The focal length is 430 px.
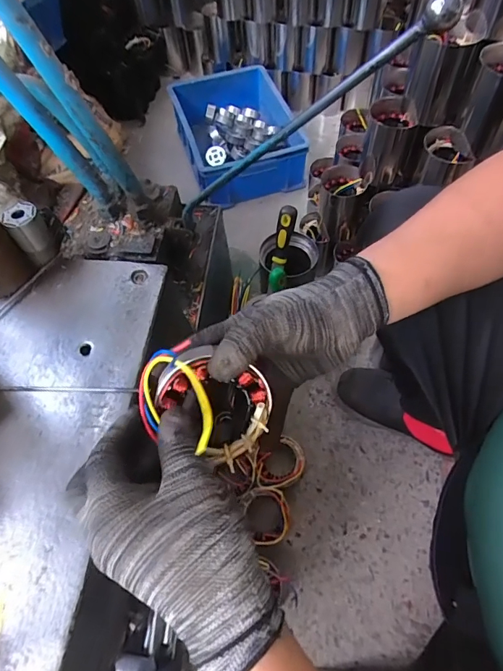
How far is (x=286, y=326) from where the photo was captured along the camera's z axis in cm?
29.9

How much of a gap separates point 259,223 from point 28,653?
100.5 centimetres

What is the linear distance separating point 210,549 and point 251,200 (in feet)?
3.387

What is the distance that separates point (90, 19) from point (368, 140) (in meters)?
0.943

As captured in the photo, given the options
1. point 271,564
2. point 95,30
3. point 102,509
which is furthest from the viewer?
point 95,30

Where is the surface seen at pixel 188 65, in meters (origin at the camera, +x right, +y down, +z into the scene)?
(-0.230, -0.991, 1.498)

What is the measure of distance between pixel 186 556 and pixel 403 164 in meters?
0.768

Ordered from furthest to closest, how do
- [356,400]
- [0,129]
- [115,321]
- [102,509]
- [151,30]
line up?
1. [151,30]
2. [356,400]
3. [0,129]
4. [115,321]
5. [102,509]

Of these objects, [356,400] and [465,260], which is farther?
[356,400]

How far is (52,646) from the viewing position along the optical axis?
0.340 metres

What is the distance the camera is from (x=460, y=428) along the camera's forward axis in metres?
0.475

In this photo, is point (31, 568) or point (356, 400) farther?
point (356, 400)

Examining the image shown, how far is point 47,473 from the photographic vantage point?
0.400 metres

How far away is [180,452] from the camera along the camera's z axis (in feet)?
0.931

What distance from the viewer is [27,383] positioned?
0.440 meters

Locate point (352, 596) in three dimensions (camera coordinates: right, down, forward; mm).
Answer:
(165, 421, 720)

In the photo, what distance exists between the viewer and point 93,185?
60.0 centimetres

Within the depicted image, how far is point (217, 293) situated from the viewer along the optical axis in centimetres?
93.7

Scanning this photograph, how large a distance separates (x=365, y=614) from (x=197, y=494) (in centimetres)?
60.3

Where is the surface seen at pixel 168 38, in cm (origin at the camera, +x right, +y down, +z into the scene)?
(-28.9, -103.6, 141.7)

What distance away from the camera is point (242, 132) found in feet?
3.586

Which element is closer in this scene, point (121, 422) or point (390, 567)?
point (121, 422)

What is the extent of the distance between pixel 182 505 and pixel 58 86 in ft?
1.503
